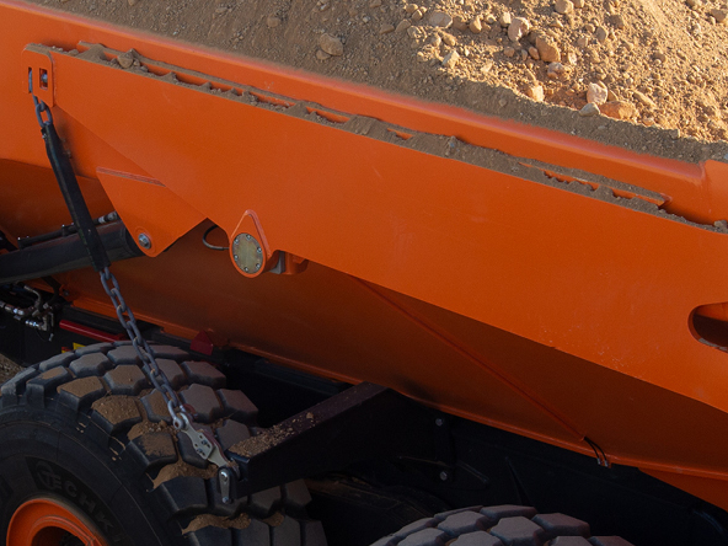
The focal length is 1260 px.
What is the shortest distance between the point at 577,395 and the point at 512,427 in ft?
1.23

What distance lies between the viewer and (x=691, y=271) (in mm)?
2356

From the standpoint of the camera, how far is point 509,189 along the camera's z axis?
2486mm

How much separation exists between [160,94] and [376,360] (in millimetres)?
883

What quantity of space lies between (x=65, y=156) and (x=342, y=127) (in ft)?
2.94

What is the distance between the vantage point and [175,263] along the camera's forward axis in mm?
3334

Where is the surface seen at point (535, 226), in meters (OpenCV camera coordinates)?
(0.32, -0.09, 2.48)

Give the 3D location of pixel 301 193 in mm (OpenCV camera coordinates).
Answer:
(-140, -174, 2751)

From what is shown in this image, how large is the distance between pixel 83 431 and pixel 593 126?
1504 mm

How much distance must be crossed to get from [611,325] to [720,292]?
0.69ft

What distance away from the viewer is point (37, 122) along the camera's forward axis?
3199 millimetres

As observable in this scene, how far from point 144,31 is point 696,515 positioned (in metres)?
1.74

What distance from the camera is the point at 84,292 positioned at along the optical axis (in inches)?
160

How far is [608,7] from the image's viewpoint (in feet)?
9.75

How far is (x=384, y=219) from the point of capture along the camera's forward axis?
105 inches

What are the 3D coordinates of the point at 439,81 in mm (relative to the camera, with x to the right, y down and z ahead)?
(151, -397, 2644)

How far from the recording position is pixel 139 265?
3.46 m

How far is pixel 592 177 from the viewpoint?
242 cm
